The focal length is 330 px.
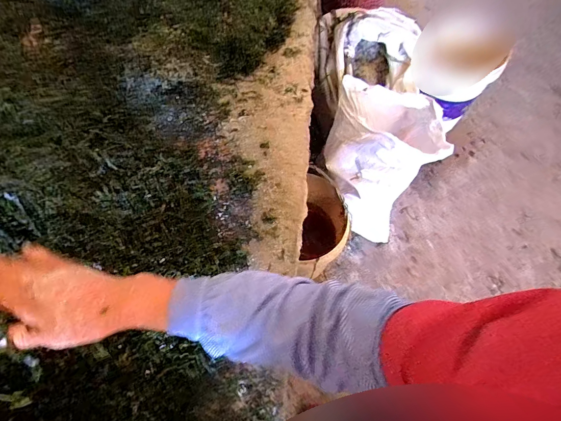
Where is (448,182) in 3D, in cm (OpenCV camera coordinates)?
(81.1, -13.4, 161.1)

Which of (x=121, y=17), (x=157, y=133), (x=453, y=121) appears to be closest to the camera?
(x=157, y=133)

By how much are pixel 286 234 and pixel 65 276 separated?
353 mm

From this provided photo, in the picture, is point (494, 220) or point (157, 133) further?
point (494, 220)

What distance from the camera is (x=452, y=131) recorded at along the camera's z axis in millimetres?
1831

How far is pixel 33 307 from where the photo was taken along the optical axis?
28.5cm

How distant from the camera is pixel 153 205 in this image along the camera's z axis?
592 millimetres

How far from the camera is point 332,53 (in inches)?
42.96

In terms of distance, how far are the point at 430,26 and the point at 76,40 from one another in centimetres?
197.5

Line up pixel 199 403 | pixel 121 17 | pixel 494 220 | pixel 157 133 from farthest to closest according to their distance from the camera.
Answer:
pixel 494 220 > pixel 121 17 > pixel 157 133 > pixel 199 403

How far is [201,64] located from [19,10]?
0.52m

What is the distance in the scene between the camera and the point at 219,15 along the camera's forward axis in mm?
700

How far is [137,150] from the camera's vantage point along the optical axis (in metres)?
0.64

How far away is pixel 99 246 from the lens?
0.52 meters

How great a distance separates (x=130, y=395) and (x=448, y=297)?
4.273 feet

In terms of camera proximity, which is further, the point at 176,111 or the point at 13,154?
the point at 176,111

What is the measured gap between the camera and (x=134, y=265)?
504 millimetres

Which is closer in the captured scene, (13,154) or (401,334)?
(401,334)

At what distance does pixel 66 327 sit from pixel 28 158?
33.5cm

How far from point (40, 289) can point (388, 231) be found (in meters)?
1.31

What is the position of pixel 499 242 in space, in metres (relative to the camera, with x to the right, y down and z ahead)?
(0.969, 0.142, 1.482)

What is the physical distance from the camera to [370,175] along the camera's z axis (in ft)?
3.32

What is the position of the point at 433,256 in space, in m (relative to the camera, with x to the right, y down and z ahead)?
(0.661, 0.198, 1.435)
